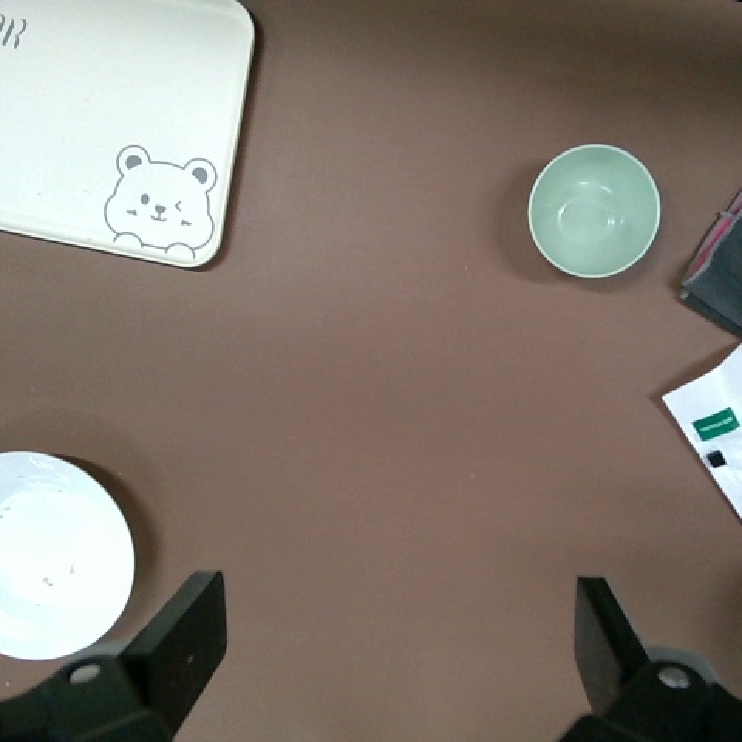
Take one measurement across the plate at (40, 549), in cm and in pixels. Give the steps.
Real span ~ 23.0 cm
Edge pixels: (40, 453), (40, 659)
Span in pixels = 659 - 453 = 206 px
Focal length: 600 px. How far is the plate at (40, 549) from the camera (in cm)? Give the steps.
Depth = focal length * real span / span in pixels = 600 * 23.0 / 206 = 67.0 cm
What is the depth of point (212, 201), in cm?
60.5
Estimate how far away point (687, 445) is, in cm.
61.3
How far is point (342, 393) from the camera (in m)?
0.622
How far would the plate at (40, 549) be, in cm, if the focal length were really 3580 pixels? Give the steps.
Depth = focal length * real span / span in pixels = 3580 * 23.0 / 206 = 399.7 cm
